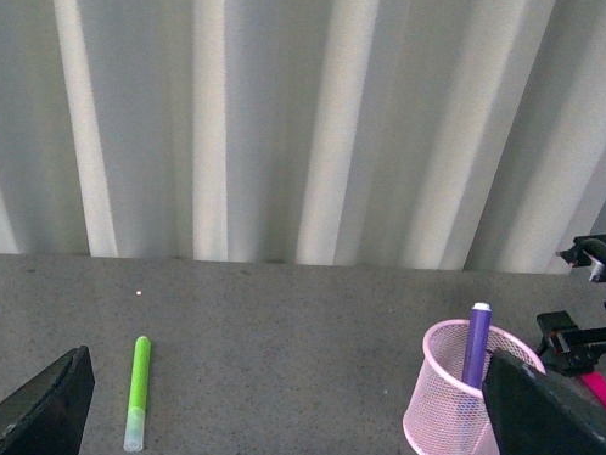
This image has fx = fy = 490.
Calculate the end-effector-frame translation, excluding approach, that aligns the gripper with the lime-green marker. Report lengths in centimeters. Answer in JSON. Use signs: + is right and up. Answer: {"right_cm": -10.2, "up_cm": -25.7}
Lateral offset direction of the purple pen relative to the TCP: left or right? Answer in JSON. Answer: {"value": "right"}
